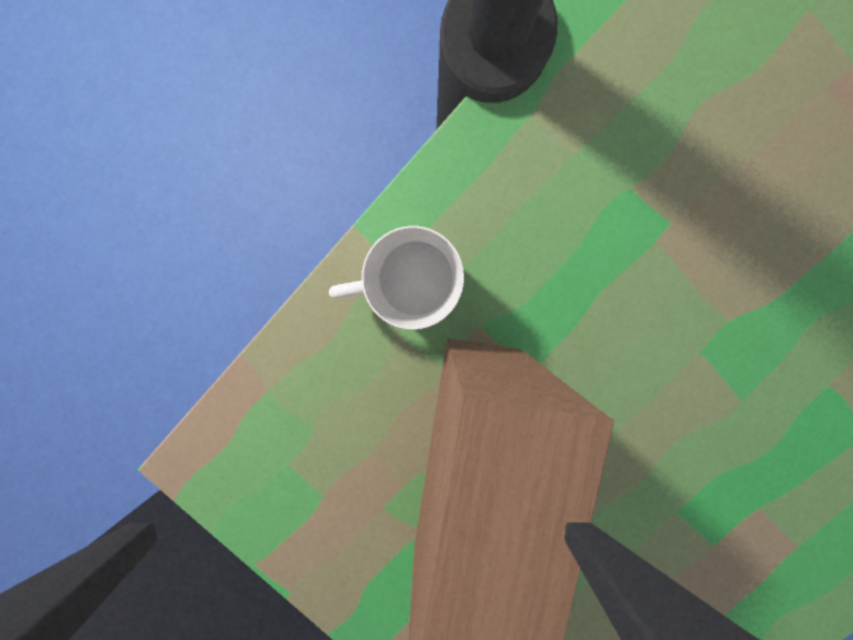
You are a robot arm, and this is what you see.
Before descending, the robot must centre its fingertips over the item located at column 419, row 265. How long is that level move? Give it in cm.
5.5
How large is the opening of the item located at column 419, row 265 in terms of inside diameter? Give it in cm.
7.0
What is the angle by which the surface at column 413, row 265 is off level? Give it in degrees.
0
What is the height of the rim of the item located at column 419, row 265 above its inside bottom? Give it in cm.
7.0
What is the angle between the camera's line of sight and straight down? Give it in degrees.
6
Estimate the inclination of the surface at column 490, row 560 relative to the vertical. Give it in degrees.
90
